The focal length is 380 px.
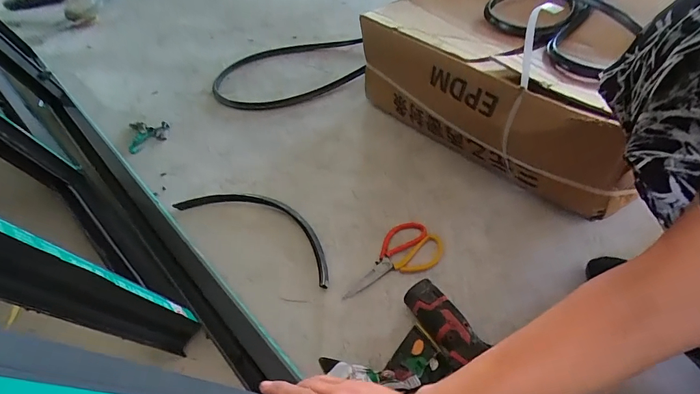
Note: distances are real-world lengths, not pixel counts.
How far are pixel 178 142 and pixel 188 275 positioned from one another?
1.555 ft

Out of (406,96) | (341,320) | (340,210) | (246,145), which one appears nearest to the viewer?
(341,320)

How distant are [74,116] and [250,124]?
0.466 m

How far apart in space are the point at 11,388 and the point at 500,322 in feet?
1.910

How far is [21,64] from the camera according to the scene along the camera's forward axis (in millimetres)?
983

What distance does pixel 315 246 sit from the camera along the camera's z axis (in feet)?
2.255

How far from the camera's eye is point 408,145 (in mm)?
864

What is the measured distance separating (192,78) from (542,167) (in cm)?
102.9

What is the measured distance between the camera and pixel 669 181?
30.2 cm

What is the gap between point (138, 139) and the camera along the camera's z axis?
0.976 metres

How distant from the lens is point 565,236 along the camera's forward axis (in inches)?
25.79

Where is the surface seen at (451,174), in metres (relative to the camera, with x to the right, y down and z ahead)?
(0.209, -0.046, 0.777)

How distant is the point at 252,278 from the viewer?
0.653m

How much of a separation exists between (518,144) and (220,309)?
21.67 inches

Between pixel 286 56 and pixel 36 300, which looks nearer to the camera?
pixel 36 300

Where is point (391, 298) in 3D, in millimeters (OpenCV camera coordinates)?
(68, 164, 613)

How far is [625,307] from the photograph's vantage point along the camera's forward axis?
29.9 centimetres

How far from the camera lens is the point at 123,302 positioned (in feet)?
1.485

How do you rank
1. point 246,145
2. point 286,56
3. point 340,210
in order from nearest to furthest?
point 340,210 < point 246,145 < point 286,56

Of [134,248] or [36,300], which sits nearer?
[36,300]

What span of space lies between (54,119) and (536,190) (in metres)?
1.200

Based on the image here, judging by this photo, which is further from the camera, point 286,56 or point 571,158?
point 286,56

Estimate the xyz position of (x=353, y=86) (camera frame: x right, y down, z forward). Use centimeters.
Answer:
(1.0, -31.1, 105.8)
